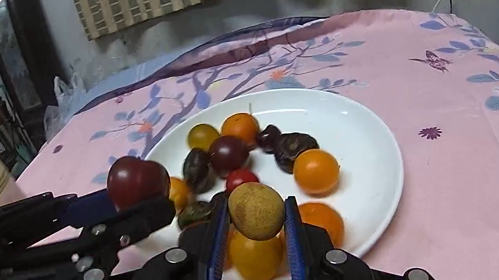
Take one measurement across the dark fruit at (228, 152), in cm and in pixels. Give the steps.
Actual size ≈ 3.8 cm
Edges: (211, 164), (244, 142)
Size in the image = √((244 − 211)² + (164 − 142)²) = 40 px
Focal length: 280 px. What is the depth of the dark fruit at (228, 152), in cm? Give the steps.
Depth = focal length × actual size ÷ size in the image = 280 × 3.8 ÷ 40 = 26.6 cm
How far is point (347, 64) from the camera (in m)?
0.419
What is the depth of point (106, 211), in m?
0.148
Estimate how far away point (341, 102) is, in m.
0.292
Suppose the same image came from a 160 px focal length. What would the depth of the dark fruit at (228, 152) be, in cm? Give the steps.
Depth = focal length × actual size ÷ size in the image = 160 × 3.8 ÷ 40 = 15.2 cm
